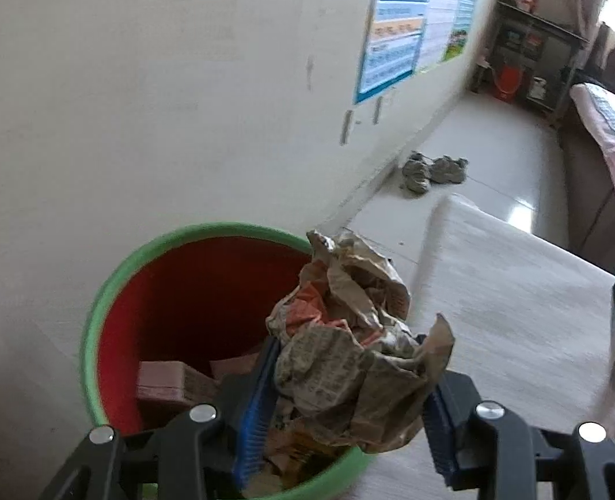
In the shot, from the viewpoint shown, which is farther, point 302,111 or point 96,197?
point 302,111

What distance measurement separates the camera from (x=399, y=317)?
0.398 feet

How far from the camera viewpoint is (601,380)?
9.85 inches

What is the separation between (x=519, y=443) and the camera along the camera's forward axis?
0.191ft

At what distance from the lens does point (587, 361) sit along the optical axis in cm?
26.7

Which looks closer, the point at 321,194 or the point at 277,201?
the point at 277,201

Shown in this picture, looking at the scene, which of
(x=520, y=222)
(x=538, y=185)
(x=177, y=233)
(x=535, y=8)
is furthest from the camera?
(x=535, y=8)

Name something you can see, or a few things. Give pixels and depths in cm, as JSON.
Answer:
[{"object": "crumpled newspaper ball", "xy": [357, 348], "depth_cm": 9.3}]

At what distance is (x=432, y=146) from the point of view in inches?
57.01

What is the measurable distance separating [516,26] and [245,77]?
259.2cm

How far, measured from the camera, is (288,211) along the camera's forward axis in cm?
71.1

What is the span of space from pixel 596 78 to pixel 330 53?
101.31 inches

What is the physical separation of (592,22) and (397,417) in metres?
2.95

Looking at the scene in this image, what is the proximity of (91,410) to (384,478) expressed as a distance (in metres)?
0.21

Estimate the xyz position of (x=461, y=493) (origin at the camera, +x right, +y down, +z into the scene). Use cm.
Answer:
(10.5, 17.6, 19.1)

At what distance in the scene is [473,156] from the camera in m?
1.43

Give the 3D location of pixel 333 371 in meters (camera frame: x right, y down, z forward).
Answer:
(0.007, 0.033, 0.093)

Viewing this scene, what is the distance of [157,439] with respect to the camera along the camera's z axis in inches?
2.92
